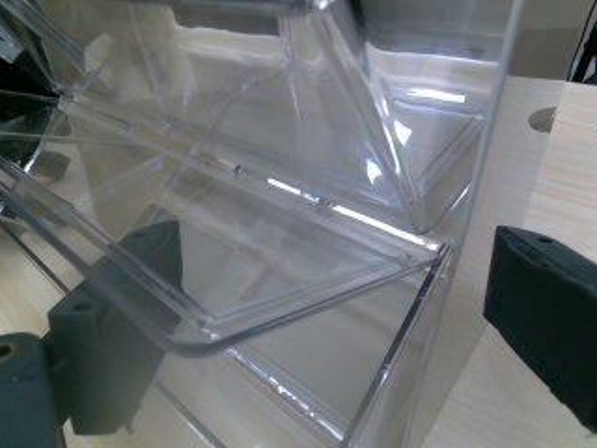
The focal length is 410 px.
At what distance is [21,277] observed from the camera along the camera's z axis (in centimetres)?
33.2

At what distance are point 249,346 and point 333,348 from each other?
52 millimetres

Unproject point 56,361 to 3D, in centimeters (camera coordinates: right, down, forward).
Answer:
(-4.0, 2.3, 6.6)

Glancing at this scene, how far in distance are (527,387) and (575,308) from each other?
165 millimetres

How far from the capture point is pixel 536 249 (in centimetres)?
8.4

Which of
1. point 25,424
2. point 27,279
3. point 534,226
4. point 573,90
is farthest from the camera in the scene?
point 573,90

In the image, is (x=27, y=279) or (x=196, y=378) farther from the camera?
(x=27, y=279)

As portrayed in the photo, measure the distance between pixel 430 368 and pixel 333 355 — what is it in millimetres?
92

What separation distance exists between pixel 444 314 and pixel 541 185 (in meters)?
0.23

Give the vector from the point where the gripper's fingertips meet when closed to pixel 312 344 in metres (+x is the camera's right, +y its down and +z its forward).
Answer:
(-0.001, 0.066, 0.131)

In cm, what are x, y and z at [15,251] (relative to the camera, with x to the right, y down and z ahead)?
(-25.2, 2.4, 36.0)

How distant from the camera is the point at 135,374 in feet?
0.24

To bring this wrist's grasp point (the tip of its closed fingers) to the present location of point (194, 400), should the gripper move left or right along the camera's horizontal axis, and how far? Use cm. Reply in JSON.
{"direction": "left", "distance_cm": 6.8}

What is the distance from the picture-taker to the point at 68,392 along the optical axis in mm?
68

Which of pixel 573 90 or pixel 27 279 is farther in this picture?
pixel 573 90

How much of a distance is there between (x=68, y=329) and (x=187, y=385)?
0.19m

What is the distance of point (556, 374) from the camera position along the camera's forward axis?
0.08 meters

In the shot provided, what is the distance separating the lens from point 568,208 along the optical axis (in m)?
0.29

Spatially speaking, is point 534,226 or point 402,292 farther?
point 534,226

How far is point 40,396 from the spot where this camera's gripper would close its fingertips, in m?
0.08

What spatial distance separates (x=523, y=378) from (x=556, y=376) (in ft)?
0.52

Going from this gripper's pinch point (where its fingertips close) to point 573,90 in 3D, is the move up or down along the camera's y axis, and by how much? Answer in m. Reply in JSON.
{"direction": "up", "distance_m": 0.144}

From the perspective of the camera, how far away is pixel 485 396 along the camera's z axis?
0.21m

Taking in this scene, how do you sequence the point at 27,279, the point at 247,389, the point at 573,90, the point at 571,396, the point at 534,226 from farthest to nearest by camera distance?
1. the point at 573,90
2. the point at 27,279
3. the point at 534,226
4. the point at 247,389
5. the point at 571,396

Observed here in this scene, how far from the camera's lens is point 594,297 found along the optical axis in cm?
6.8

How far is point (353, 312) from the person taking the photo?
0.840 feet

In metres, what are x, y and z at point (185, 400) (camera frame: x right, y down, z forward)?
(-0.064, 0.101, 0.231)
